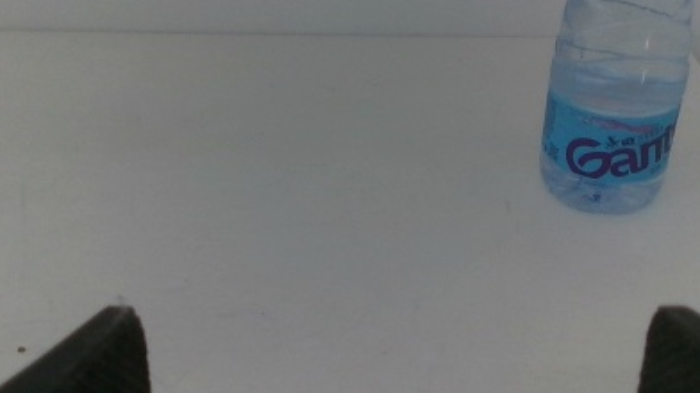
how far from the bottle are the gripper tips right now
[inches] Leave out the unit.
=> 12.1
